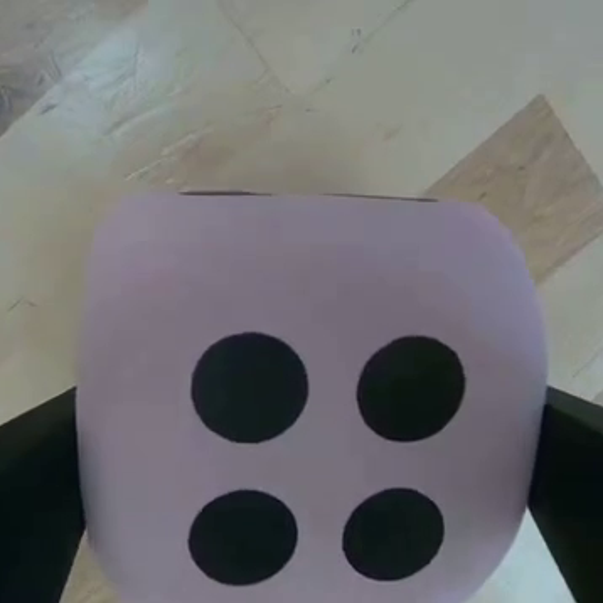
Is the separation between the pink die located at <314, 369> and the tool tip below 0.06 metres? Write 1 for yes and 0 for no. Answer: 1
